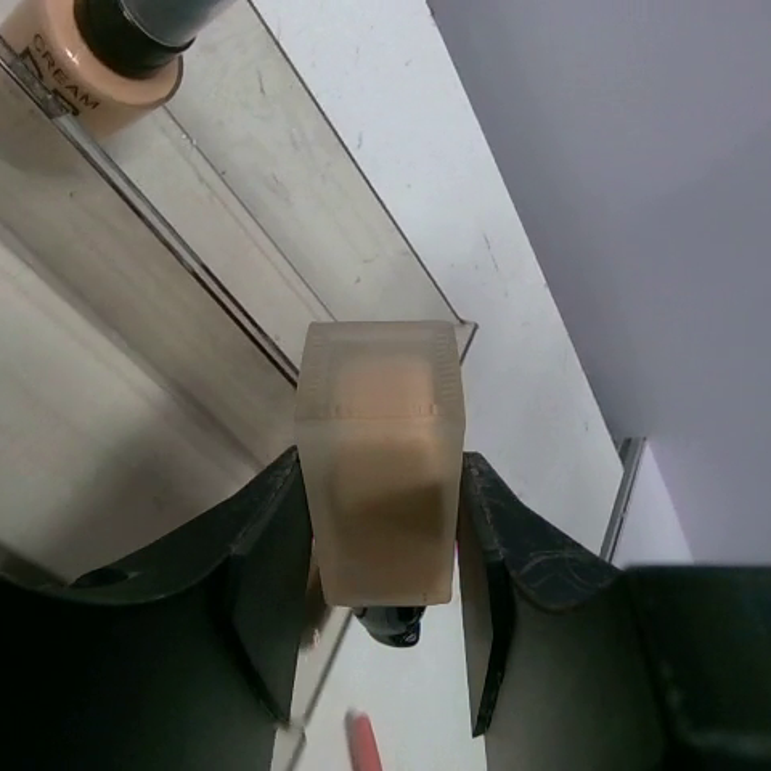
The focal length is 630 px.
Prompt: will need to grip the tan bottle at column 381, row 466, how wide is it
[A] 7cm
[B] 3cm
[C] 14cm
Response: [B]

Prompt: Report the depth value at the tan bottle at column 381, row 466.
[A] 25cm
[B] 6cm
[C] 3cm
[D] 12cm
Response: [D]

